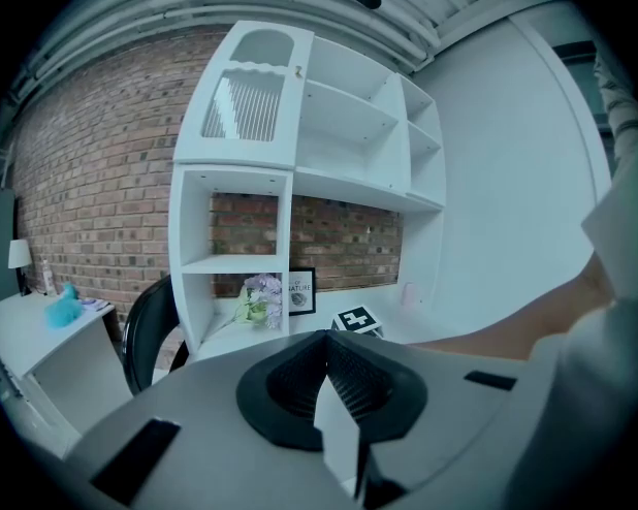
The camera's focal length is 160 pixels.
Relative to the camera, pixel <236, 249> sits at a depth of 0.619m.
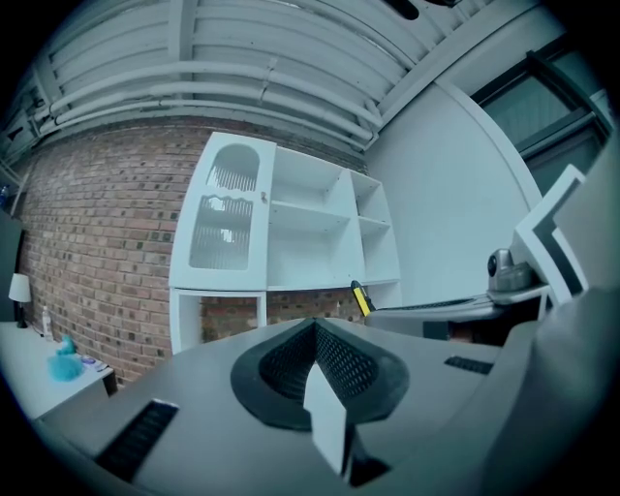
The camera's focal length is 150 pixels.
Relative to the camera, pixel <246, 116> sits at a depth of 0.920m.
